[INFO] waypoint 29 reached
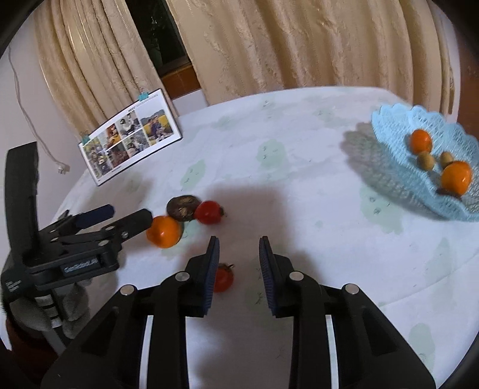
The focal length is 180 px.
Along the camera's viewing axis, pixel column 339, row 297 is 2.5 inches out.
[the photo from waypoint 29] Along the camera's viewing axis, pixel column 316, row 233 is 5.9 inches out.
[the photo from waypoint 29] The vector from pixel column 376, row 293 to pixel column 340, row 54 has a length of 26.5 inches.
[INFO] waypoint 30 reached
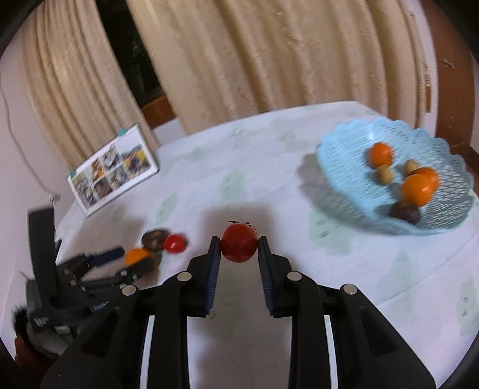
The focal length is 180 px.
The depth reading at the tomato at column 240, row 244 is 4.4 inches.
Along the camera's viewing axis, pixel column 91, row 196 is 16.1 inches out.
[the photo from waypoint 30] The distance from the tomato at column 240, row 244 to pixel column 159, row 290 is 2.3 inches.
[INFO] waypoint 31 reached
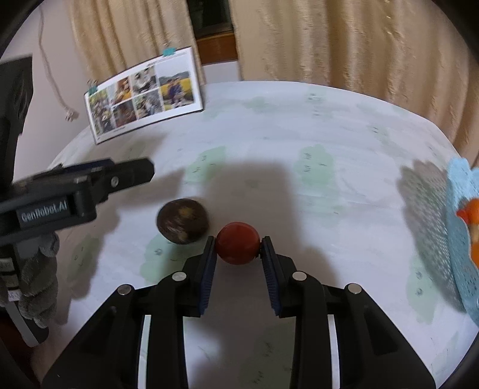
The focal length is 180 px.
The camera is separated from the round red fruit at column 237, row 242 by 4.1 inches.
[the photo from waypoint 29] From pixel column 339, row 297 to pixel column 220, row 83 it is 28.9 inches.
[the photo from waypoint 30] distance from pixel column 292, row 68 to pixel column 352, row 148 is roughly 20.0 inches
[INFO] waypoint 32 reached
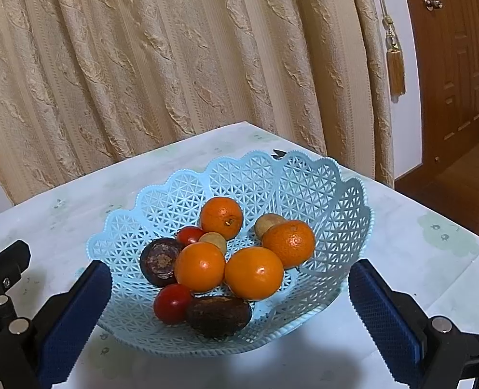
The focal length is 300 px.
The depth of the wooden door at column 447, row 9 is 41.0 inches.
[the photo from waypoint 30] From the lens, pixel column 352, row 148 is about 8.7 inches away.
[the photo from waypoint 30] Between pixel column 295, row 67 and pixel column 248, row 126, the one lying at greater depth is pixel column 295, row 67.
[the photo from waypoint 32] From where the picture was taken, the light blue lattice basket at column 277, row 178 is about 10.7 inches away.
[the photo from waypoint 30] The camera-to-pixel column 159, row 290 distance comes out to 2.6 inches.
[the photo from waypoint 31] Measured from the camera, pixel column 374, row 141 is 7.8 inches away.
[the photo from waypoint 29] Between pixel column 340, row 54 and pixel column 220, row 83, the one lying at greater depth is pixel column 220, row 83.
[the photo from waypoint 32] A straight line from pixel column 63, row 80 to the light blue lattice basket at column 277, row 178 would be 25.8 inches long.
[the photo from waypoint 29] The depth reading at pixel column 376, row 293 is 3.7 inches.
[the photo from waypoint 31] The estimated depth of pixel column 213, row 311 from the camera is 4.0 inches.
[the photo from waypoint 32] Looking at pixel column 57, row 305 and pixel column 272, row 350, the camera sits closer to pixel column 57, row 305.
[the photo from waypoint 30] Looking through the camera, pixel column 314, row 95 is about 21.8 inches away.
